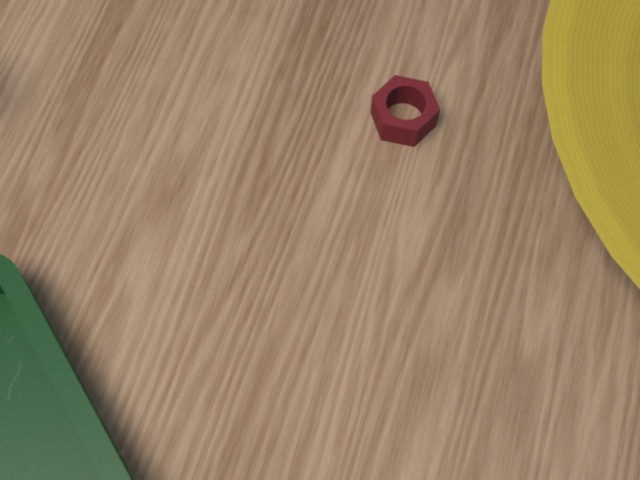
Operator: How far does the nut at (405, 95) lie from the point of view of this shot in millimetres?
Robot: 317
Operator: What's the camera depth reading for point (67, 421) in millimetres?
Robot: 270
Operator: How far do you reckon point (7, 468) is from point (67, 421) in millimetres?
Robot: 20
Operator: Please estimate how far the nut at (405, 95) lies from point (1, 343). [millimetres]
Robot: 148
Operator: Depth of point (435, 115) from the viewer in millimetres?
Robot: 308
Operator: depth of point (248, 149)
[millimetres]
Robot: 313
